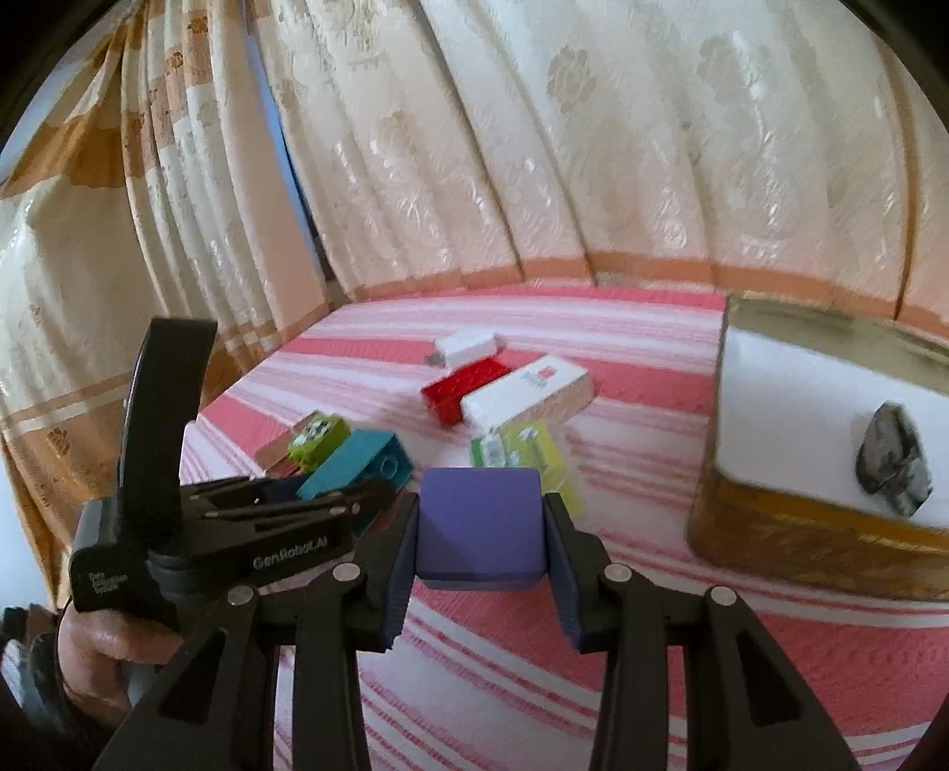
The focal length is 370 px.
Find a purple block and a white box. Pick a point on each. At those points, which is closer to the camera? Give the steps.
Purple block: at (479, 518), depth ≈ 10.8 cm
White box: at (551, 389), depth ≈ 22.3 cm
Comparison: 10.8 < 22.3
Closer to the camera: purple block
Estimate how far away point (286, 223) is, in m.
0.53
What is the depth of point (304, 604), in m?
0.06
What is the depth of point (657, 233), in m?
0.34
